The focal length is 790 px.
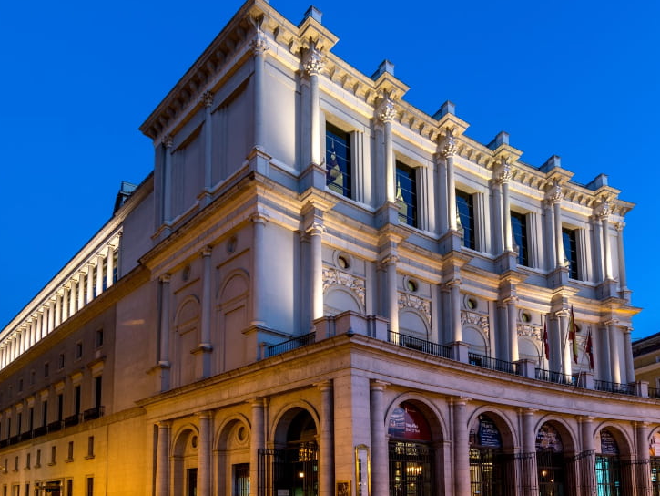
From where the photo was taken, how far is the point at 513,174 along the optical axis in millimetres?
47122

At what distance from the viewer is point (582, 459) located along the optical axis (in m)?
37.4

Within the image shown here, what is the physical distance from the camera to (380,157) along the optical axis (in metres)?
39.3

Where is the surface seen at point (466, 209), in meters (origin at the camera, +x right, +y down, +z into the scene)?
(7.86, -2.23, 45.28)

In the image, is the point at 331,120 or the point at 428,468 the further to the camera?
the point at 331,120

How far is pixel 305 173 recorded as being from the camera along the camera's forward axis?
34.6m

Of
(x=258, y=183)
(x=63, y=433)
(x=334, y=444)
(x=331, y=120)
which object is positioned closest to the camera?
(x=334, y=444)

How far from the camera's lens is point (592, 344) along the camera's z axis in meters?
48.6

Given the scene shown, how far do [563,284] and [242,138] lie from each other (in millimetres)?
21898

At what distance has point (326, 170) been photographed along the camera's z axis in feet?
117

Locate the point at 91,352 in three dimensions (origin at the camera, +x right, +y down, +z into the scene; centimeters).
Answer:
(-1461, 640, 4924)

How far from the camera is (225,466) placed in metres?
32.0

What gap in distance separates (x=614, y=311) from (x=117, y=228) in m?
31.4

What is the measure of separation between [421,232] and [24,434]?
35.6 meters

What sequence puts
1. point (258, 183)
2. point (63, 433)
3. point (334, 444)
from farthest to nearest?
point (63, 433)
point (258, 183)
point (334, 444)

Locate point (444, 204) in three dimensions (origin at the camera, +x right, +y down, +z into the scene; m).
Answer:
(6.11, -2.31, 41.98)

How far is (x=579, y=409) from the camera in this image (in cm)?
3751

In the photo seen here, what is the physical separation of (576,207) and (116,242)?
29494 mm

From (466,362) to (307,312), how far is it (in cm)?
696

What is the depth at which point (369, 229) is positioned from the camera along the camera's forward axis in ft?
120

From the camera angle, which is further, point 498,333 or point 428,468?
point 498,333

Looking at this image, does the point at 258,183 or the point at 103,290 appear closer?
the point at 258,183

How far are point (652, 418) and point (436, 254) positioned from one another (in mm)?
14669
